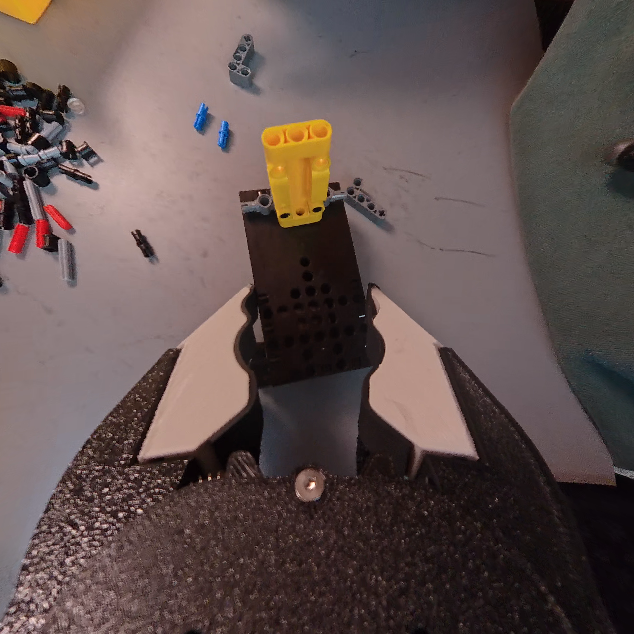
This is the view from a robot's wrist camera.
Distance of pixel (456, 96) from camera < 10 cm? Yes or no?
No
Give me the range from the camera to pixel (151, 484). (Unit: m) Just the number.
0.056
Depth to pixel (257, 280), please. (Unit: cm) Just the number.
13.8
